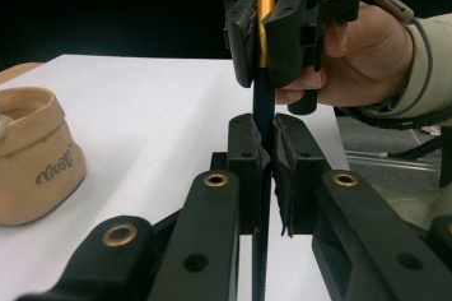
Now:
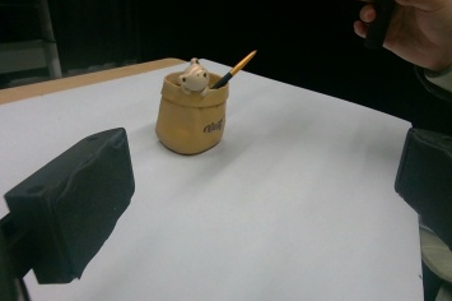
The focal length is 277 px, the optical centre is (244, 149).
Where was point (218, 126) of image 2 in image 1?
[64, 165]
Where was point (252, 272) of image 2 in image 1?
out of view
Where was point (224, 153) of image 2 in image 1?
[92, 196]
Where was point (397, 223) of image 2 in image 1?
hidden
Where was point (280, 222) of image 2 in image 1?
hidden
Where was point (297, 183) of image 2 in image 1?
hidden
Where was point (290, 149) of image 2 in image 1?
[188, 154]
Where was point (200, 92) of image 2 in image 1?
out of view
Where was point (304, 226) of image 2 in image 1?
hidden
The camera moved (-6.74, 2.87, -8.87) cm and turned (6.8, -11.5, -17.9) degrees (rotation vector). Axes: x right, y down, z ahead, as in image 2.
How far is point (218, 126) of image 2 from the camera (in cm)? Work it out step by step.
Same point in image 1: (64, 165)
Lens distortion: small
Corrected for the turn = (64, 165) rotated by (-6.8, 11.5, 17.9) degrees = (132, 152)
Shift in x = 132 − 218 = -86 px
Pixels from centre = 132 − 244 = -112 px
Depth = (focal length × move right − pixels from centre × move ahead) / shift = (277 × (-6.74) − (-112) × (-8.87)) / (-86) = (-1866.98 − 993.44) / (-86) = -2860.42 / (-86) = 33.3 cm
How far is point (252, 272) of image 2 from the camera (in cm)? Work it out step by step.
Same point in image 1: out of view, so can't triangulate
Estimated depth ≈ 20.8 cm
